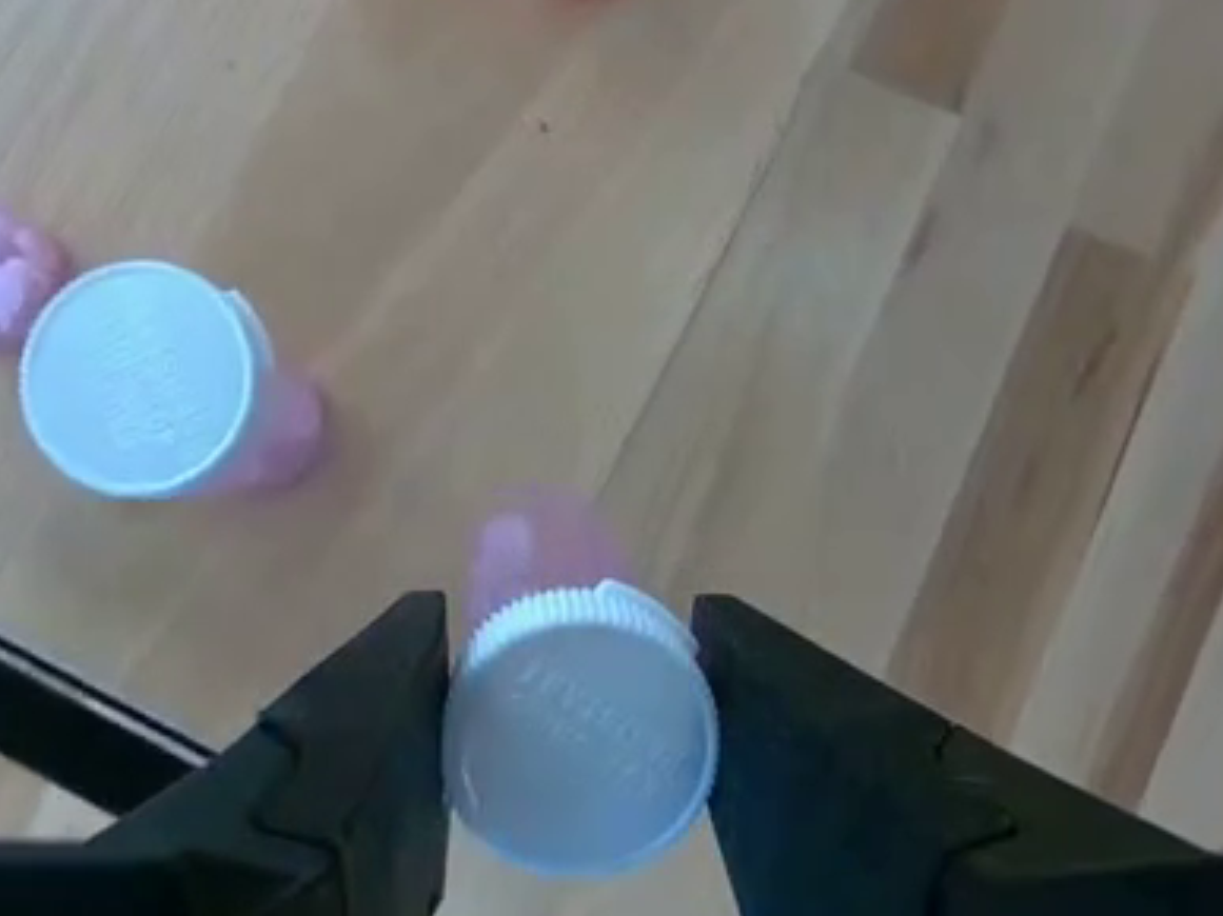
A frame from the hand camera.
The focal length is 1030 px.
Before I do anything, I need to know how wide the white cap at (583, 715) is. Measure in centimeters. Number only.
2.3
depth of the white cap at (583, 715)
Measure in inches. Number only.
3.5
